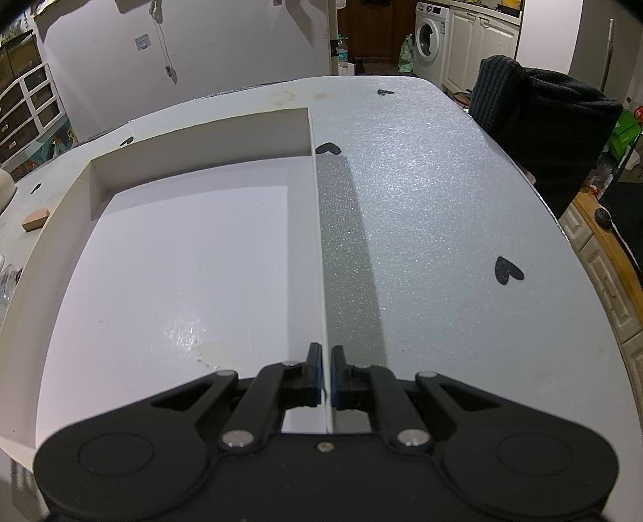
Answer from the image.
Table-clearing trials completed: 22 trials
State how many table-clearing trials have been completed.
22 trials have been completed.
Please report the distance between the lens and the spot at (279,264). I need it in millimeters. Reply in plain English.
The spot at (279,264) sits about 209 millimetres away.
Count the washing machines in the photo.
One
Who is nearer to the camera, the spot at (395,325) or the dark knitted garment near (543,129)? Reply in plain English.
Closer: the spot at (395,325)
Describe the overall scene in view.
A pale, glittery table with a rounded edge fills much of the view, and the black gripper's jaws reach in from the bottom. Around the table are a pale wall, furniture and a chair with dark fabric on it. A kitchen area with cupboards can be seen in the background.
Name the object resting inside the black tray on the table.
The tray is white, and it's empty.
